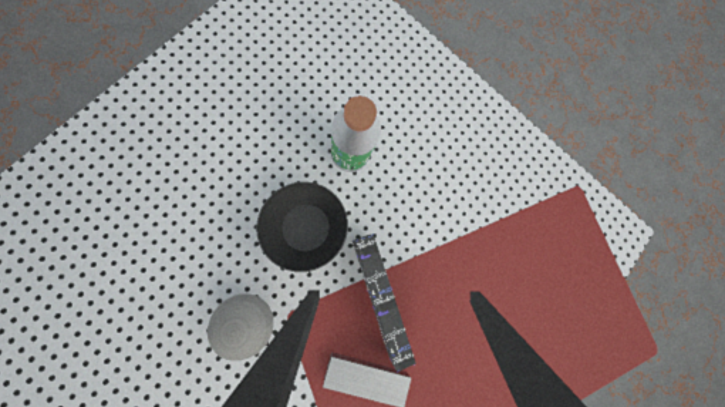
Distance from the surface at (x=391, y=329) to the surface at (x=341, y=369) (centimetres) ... 7.9 cm
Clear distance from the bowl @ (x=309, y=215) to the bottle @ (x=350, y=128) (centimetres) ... 3.6 cm
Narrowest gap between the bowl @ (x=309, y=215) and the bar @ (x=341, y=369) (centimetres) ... 10.4 cm
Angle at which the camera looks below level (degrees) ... 82 degrees
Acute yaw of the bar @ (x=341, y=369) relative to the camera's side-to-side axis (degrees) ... 17 degrees
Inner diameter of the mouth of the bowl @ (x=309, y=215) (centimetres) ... 9.7 cm
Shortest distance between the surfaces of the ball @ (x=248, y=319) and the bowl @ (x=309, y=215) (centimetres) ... 4.2 cm
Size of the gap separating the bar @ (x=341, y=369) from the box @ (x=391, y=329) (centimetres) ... 1.1 cm
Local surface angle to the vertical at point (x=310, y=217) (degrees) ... 90 degrees
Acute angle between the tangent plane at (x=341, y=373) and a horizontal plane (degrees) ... 0 degrees
